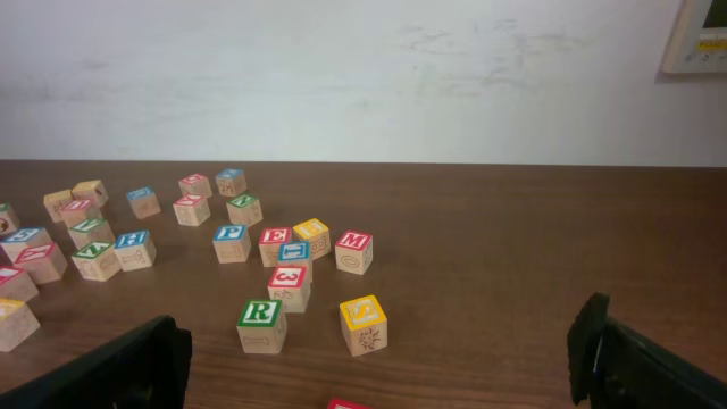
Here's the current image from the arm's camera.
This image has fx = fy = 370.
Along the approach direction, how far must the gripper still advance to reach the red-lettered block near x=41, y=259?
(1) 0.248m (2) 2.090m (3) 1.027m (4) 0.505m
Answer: 1
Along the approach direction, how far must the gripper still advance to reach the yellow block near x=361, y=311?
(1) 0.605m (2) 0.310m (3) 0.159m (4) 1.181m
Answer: 3
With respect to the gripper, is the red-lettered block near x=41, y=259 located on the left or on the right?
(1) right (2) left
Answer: 2
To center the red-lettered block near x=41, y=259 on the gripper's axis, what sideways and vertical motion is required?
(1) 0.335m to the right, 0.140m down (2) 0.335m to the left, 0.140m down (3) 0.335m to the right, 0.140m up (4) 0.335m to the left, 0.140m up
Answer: 2
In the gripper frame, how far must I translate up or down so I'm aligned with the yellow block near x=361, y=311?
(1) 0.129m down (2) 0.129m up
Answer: 1
